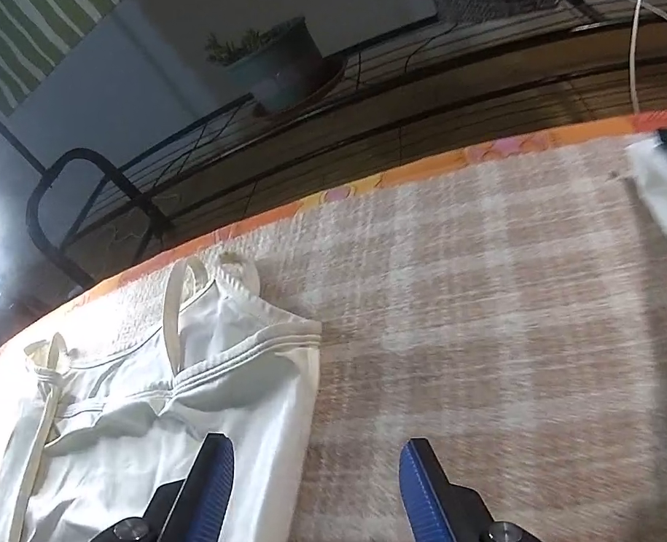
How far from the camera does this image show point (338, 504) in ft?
0.470

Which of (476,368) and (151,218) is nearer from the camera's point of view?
(476,368)

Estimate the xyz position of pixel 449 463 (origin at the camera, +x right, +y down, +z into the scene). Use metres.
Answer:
(0.040, 0.063, 0.136)

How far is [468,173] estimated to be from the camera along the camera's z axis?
23.0cm

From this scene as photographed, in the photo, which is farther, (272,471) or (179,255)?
(179,255)

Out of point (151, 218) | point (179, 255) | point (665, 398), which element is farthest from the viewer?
point (151, 218)

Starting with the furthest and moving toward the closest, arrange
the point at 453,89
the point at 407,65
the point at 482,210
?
the point at 453,89
the point at 407,65
the point at 482,210

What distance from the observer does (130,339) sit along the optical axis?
0.292m

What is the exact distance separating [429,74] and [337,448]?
536mm

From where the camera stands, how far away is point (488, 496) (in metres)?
0.122

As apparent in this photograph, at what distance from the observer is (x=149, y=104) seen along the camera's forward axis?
124.5 centimetres

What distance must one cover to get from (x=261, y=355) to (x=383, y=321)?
0.180ft

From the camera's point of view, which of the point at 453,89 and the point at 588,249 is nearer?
the point at 588,249

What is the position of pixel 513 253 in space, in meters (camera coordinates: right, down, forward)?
(0.077, -0.009, 0.182)

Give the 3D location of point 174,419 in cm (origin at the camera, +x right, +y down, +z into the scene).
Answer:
(-8.0, 7.4, 20.7)

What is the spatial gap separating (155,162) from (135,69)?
1.668ft

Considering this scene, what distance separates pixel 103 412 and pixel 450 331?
20.2cm

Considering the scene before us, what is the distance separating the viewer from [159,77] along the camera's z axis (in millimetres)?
1185

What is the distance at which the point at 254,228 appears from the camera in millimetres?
296

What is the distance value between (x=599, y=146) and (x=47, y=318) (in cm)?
52.9

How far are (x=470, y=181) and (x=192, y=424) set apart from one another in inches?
7.34

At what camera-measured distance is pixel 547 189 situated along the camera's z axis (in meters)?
0.197

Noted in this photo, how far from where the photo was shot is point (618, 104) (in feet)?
2.183
